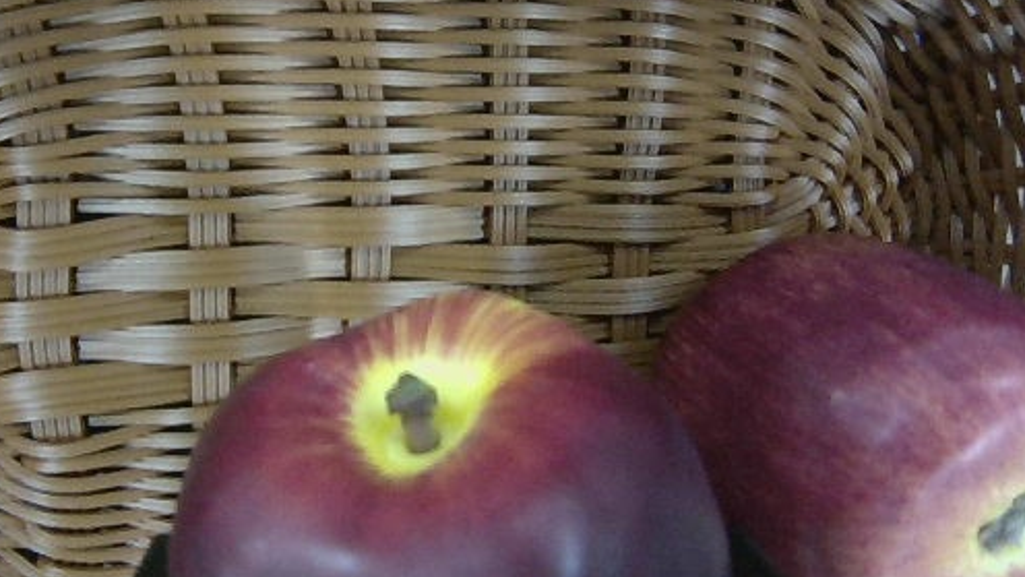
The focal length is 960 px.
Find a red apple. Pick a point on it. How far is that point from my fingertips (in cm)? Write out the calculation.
Where the fingertips would meet: pixel (442, 563), depth ≈ 16.0 cm
Red apple: pixel (499, 542), depth ≈ 11.4 cm
Ahead = object depth - fingertip depth = 11.4 - 16.0 = -4.6 cm
Right of the fingertips ≈ 0.3 cm
Down from the fingertips ≈ -1.9 cm
Distance = √(ahead² + right² + down²) = √((-4.6)² + 0.3² + (-1.9)²) = 5.0 cm
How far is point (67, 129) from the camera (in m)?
0.19
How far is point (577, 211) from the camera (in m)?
0.22
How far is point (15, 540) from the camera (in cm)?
21.4
